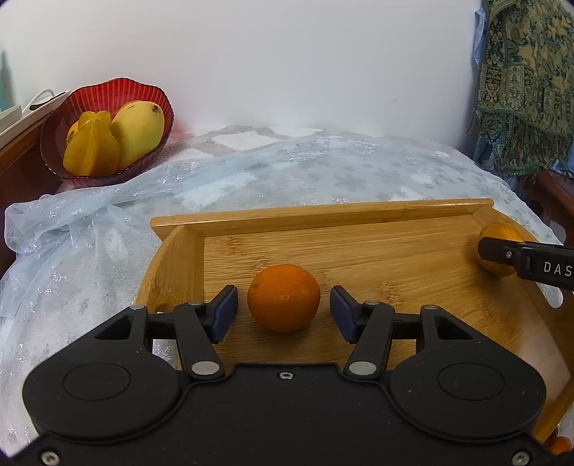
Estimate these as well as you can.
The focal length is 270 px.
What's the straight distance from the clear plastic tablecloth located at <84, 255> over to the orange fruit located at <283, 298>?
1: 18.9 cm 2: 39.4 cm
1
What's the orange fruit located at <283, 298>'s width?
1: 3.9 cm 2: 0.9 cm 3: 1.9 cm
1
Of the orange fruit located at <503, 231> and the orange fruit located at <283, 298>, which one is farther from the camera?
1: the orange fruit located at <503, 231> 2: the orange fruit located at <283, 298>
1
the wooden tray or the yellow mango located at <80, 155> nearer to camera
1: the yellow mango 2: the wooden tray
2
